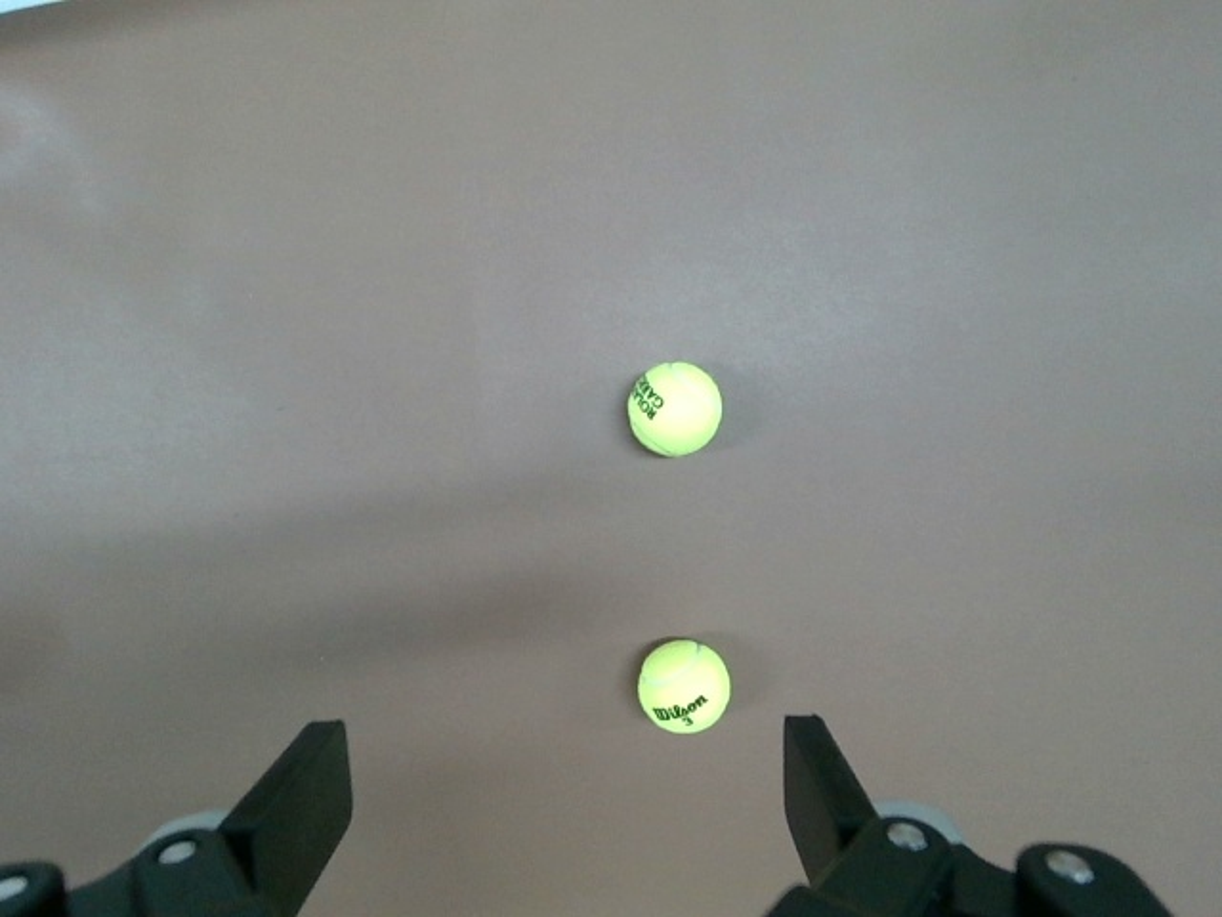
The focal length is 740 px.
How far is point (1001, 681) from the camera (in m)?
0.587
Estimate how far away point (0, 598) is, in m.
0.590
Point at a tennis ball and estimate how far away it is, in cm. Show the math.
Location: (676, 400)
Opposite edges: (674, 363), (674, 455)
Span in the image = 455 - 363 = 92 px
True span ~ 6.5 cm
Distance from the camera = focal length * true span / span in the image = 740 * 6.5 / 92 = 52.3 cm
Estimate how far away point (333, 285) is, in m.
0.562
